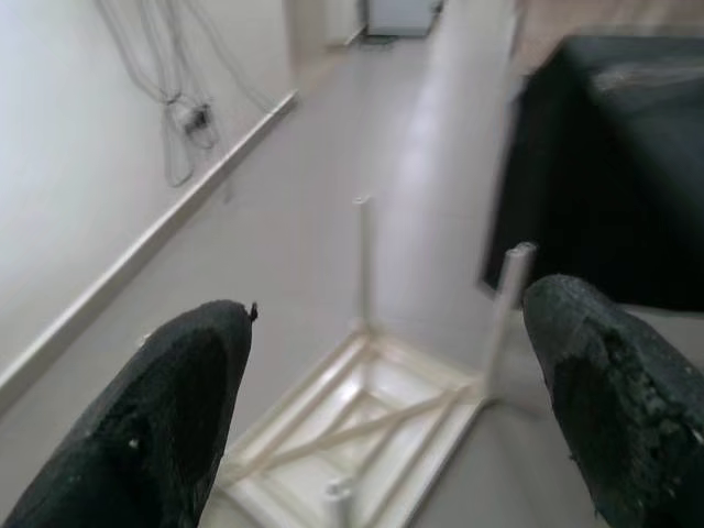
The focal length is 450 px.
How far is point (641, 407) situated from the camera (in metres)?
0.064

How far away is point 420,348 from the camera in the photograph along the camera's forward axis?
108.9cm

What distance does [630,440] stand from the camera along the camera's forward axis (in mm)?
67

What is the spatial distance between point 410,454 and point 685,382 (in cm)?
88.3

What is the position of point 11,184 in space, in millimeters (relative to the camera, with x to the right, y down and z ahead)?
(-721, -170, 933)

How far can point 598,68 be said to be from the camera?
54.6 cm

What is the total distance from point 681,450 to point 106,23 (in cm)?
140.1

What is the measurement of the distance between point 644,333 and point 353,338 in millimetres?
1043

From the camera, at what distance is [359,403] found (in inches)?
37.80

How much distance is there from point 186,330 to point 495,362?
902 millimetres

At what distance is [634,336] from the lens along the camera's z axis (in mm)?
70

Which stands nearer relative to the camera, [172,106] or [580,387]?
[580,387]

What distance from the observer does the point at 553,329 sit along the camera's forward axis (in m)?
0.086

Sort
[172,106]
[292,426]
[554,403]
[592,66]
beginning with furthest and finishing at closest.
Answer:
[172,106]
[292,426]
[592,66]
[554,403]

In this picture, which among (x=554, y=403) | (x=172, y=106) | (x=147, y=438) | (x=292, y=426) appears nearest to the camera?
(x=147, y=438)

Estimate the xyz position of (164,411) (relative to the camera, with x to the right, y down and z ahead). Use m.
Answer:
(-0.028, 0.022, 0.067)

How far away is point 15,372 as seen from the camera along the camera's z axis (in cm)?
99.6

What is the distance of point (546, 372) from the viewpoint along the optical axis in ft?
0.301

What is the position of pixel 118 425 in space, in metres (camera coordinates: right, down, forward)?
(-0.032, 0.022, 0.061)

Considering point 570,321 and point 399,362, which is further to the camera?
point 399,362

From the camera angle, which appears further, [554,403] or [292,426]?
[292,426]

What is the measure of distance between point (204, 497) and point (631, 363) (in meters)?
0.075
